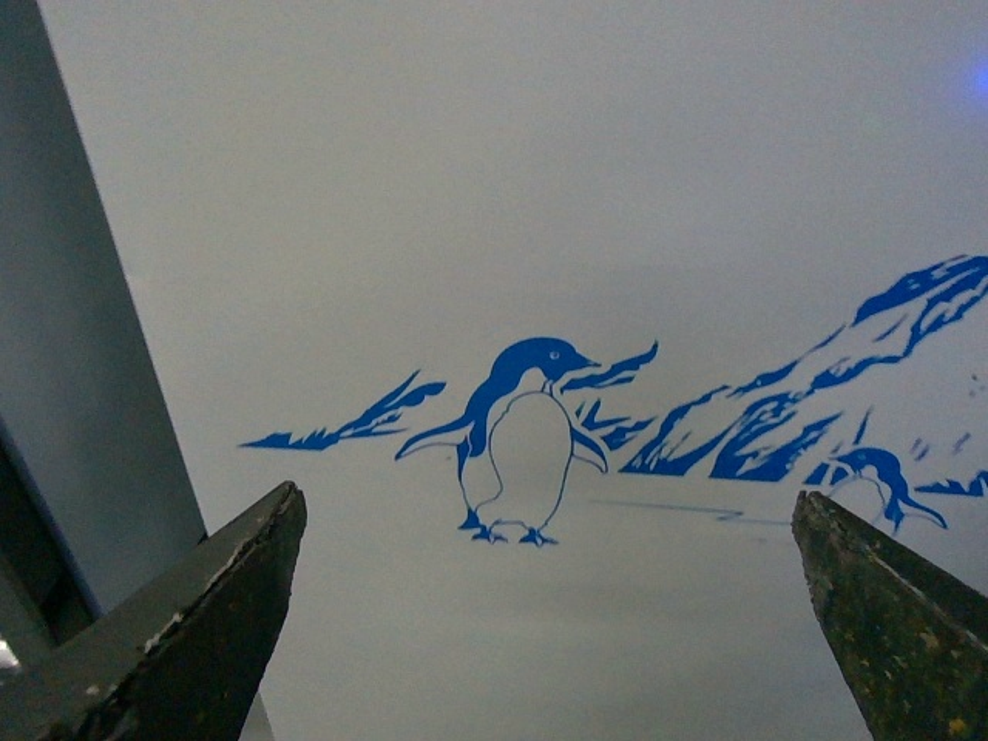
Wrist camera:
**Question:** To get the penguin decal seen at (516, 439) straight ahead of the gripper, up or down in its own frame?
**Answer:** down

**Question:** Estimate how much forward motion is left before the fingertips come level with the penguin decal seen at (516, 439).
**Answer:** 15.3 cm

